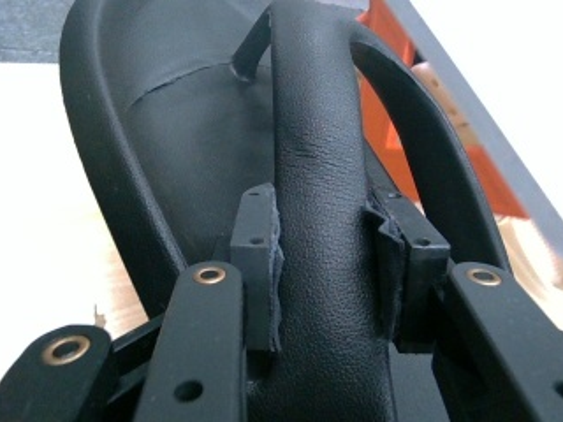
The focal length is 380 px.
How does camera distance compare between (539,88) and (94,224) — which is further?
(94,224)

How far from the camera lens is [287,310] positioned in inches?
3.38

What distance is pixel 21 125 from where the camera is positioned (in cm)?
27.0

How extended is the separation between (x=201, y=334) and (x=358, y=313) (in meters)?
0.040

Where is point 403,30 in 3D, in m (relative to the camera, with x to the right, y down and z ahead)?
(0.064, -0.094, 0.198)

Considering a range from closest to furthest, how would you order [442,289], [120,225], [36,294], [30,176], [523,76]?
[442,289]
[120,225]
[523,76]
[36,294]
[30,176]

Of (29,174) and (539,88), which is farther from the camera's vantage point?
(29,174)

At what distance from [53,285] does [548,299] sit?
35.4cm

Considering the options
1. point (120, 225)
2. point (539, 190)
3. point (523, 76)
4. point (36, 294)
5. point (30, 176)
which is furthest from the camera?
point (30, 176)

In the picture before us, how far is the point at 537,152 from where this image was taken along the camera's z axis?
0.169 m

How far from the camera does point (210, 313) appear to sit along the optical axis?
0.062 metres

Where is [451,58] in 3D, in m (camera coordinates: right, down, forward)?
(0.080, -0.072, 0.179)

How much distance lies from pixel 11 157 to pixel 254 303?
0.850 feet

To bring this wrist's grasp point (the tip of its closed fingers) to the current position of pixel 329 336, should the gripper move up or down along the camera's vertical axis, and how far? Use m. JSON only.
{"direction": "down", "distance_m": 0.025}

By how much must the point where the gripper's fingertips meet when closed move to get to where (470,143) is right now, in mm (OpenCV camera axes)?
(82, -35, 73)

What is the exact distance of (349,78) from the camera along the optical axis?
12.2 centimetres

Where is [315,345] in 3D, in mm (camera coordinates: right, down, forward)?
(7, 29, 82)

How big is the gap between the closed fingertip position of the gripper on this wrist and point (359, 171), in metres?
0.019

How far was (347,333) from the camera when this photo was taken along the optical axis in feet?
0.273

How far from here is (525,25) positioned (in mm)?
233

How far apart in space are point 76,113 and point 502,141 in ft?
0.546

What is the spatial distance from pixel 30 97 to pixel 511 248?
386mm

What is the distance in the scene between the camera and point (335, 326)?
8.4cm

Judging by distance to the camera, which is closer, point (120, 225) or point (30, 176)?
point (120, 225)

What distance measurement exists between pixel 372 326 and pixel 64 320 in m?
0.207

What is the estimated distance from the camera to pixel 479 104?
171 millimetres

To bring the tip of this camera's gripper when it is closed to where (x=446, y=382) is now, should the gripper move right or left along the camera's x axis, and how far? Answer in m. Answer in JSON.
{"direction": "right", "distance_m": 0.021}
